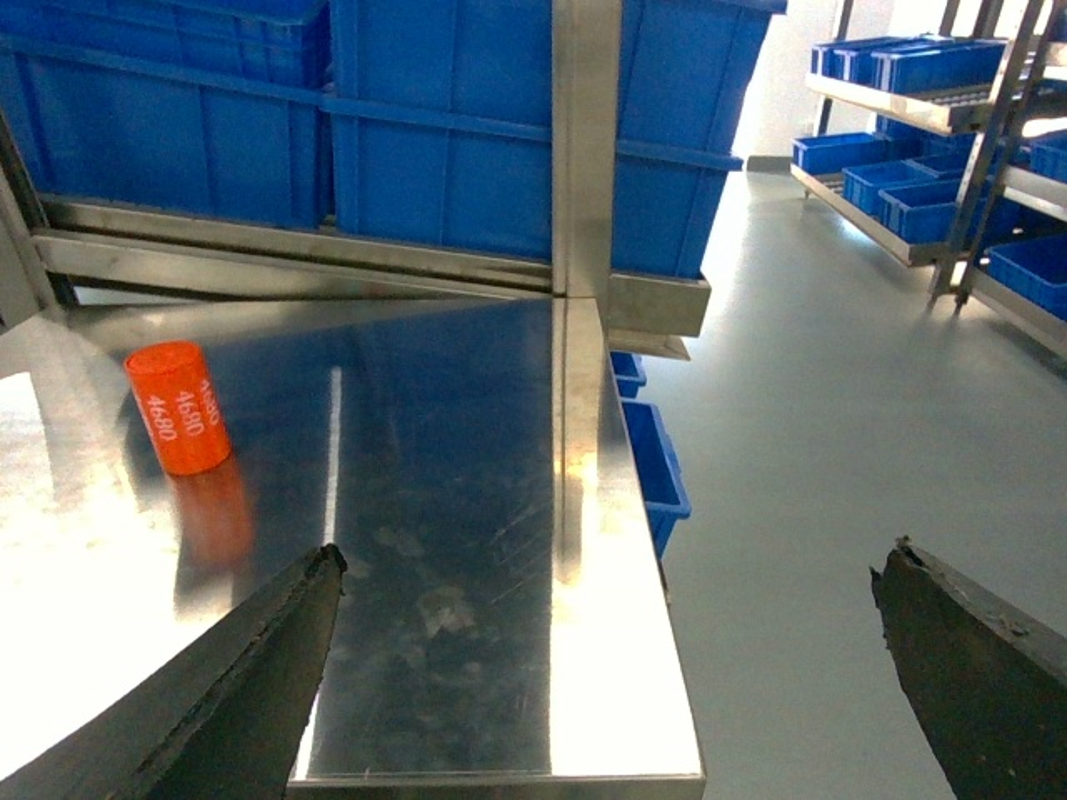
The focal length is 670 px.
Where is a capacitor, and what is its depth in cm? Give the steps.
Pixel: (177, 407)
Edges: (158, 343), (201, 473)
Span in pixels = sqrt((201 - 158)^2 + (473 - 343)^2) = 137 px
True span: about 9.5 cm
Distance = focal length * true span / span in pixels = 670 * 9.5 / 137 = 46.5 cm
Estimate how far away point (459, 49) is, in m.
0.70
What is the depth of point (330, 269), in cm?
77.2
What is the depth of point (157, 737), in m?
0.07
